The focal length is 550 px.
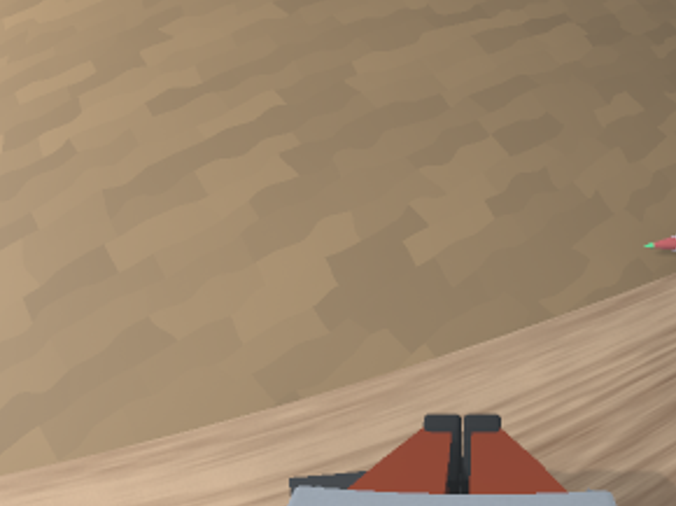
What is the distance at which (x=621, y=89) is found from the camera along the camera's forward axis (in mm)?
262

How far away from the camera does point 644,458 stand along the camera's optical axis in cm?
16.4

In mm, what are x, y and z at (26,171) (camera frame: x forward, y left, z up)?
(208, 134, 33)

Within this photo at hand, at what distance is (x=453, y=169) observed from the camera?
22.3 cm

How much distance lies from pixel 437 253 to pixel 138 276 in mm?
110

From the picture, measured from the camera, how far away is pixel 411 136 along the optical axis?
23.0 centimetres

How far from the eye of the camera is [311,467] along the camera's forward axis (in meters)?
0.161

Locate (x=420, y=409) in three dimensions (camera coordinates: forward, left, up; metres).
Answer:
(0.172, -0.026, -0.051)

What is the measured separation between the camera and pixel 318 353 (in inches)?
7.10

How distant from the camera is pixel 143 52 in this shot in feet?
0.805

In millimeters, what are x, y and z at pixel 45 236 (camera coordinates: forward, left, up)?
(194, 115, 6)

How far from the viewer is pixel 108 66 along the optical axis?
0.786ft

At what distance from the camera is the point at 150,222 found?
20.0cm
